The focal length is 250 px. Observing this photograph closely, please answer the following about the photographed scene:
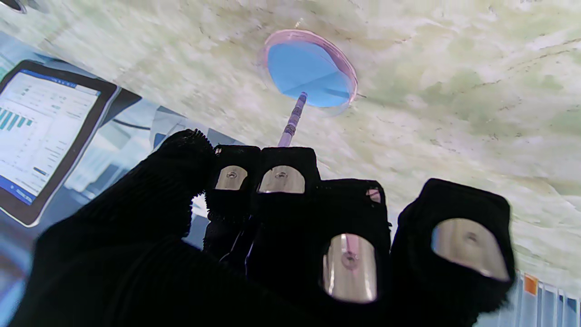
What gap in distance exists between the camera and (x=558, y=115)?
0.475 feet

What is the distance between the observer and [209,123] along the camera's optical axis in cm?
48.8

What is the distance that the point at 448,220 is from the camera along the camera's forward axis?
62 millimetres

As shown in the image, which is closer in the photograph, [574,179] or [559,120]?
[559,120]

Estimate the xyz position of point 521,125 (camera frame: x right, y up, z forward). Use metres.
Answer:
(0.156, 0.025, 0.163)

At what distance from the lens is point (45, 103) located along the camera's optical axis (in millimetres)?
643

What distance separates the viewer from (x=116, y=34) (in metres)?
0.330

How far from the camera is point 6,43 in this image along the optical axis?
2.417 feet

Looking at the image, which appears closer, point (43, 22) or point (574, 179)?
point (574, 179)

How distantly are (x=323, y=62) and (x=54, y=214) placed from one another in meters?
0.641

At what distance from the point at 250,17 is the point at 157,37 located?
157mm

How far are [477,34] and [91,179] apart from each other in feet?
2.248

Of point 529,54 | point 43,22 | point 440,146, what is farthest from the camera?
point 43,22

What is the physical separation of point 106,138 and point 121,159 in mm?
78

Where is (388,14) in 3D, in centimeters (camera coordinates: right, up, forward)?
(5.7, 8.5, 14.1)

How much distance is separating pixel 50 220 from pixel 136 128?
0.840 ft

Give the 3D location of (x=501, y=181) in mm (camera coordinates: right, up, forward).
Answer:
(194, -17, 224)

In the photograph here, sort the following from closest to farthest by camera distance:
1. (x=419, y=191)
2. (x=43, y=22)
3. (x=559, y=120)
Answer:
(x=559, y=120)
(x=419, y=191)
(x=43, y=22)

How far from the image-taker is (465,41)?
0.440 ft

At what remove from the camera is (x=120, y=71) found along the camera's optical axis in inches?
18.05

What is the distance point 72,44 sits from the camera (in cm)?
45.4

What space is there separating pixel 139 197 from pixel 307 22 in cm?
15.7

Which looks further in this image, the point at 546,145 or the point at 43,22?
the point at 43,22
